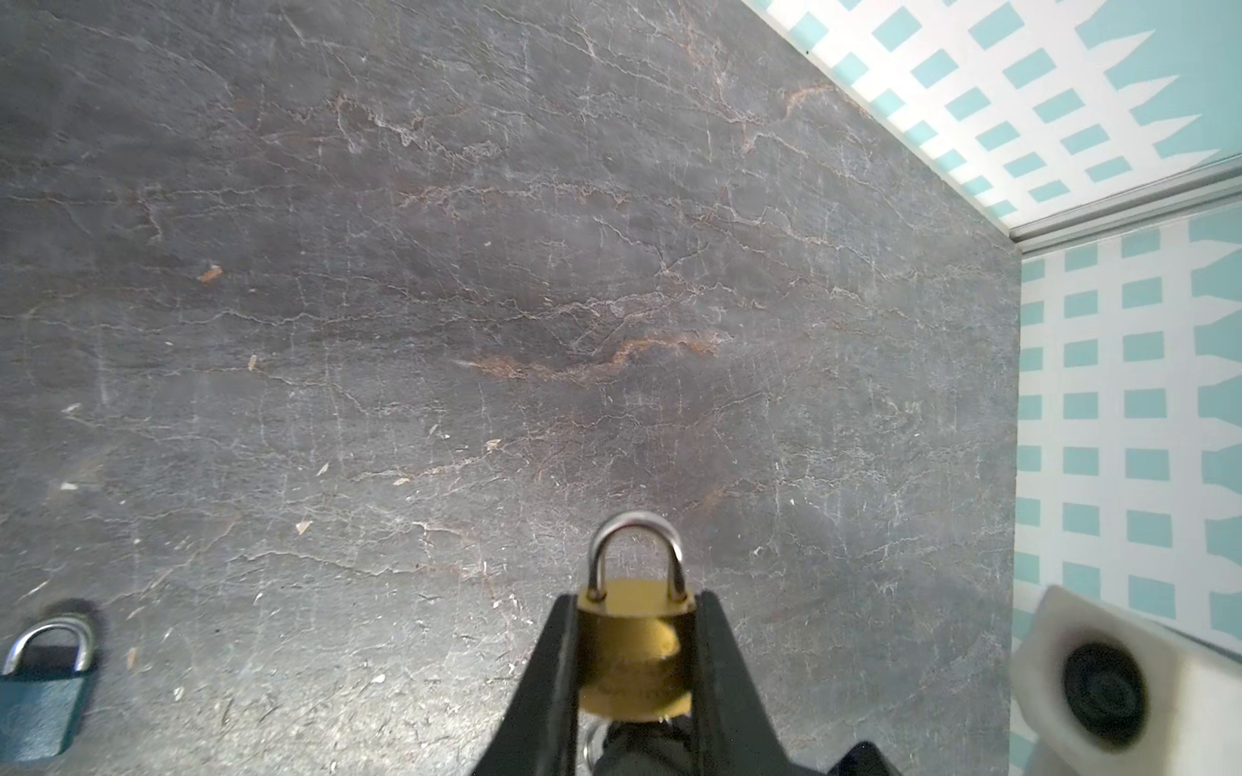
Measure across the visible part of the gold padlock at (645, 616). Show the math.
Actual size ≈ 2.1 cm
Opposite edges: (579, 616), (693, 616)
Size in the image = 693 - 579 = 114 px
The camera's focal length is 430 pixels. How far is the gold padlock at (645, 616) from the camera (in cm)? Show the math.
Distance = focal length · actual size / size in the image = 430 · 2.1 / 114 = 7.9 cm
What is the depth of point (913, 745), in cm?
37.2
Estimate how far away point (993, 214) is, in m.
0.533
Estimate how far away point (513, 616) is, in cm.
23.5
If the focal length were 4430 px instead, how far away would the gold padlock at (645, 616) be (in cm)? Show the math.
Distance = focal length · actual size / size in the image = 4430 · 2.1 / 114 = 81.6 cm
